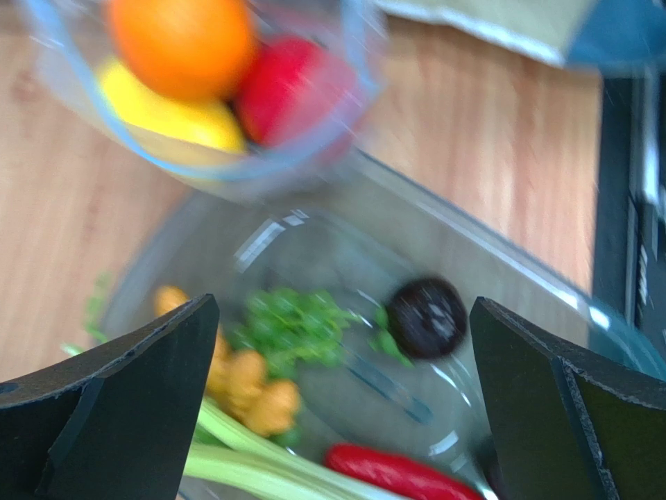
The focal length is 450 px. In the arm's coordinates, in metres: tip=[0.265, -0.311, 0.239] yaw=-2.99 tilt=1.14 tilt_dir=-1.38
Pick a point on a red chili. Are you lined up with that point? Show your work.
Red chili: pixel (387, 471)
Going straight down, the gripper lands at: (371, 350)
Offset right in the image ≈ 0.012 m
Offset up in the image ≈ -0.084 m
Image right, in the arm's axes = (cos(yaw), sin(yaw)) = (cos(-2.99), sin(-2.99)) = (-0.989, -0.151)
Image up, in the arm's axes = (-sin(yaw), cos(yaw)) = (0.151, -0.989)
Move = offset right × image right + offset up × image up = 0.012 × (-0.989, -0.151) + (-0.084) × (0.151, -0.989) = (-0.025, 0.081) m
Target = tip + move = (0.265, -0.311) + (-0.025, 0.081) = (0.240, -0.230) m
Length of the move = √((-0.025)² + 0.081²) = 0.085 m
Lined up (within 0.02 m)? 0.085 ≥ 0.02, so no
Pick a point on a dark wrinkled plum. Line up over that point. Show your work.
Dark wrinkled plum: pixel (424, 307)
Going straight down, the gripper lands at: (371, 350)
Offset right in the image ≈ 0.041 m
Offset up in the image ≈ 0.027 m
Image right, in the arm's axes = (cos(yaw), sin(yaw)) = (cos(-2.99), sin(-2.99)) = (-0.989, -0.151)
Image up, in the arm's axes = (-sin(yaw), cos(yaw)) = (0.151, -0.989)
Move = offset right × image right + offset up × image up = 0.041 × (-0.989, -0.151) + 0.027 × (0.151, -0.989) = (-0.036, -0.033) m
Target = tip + move = (0.265, -0.311) + (-0.036, -0.033) = (0.229, -0.344) m
Length of the move = √((-0.036)² + (-0.033)²) = 0.049 m
Lined up before the move (within 0.02 m)? 0.049 ≥ 0.02, so no
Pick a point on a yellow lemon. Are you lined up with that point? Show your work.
Yellow lemon: pixel (199, 122)
Going straight down, the gripper lands at: (371, 350)
Offset right in the image ≈ -0.094 m
Offset up in the image ≈ 0.124 m
Image right, in the arm's axes = (cos(yaw), sin(yaw)) = (cos(-2.99), sin(-2.99)) = (-0.989, -0.151)
Image up, in the arm's axes = (-sin(yaw), cos(yaw)) = (0.151, -0.989)
Move = offset right × image right + offset up × image up = -0.094 × (-0.989, -0.151) + 0.124 × (0.151, -0.989) = (0.112, -0.108) m
Target = tip + move = (0.265, -0.311) + (0.112, -0.108) = (0.377, -0.419) m
Length of the move = √(0.112² + (-0.108)²) = 0.156 m
Lined up (within 0.02 m)? 0.156 ≥ 0.02, so no
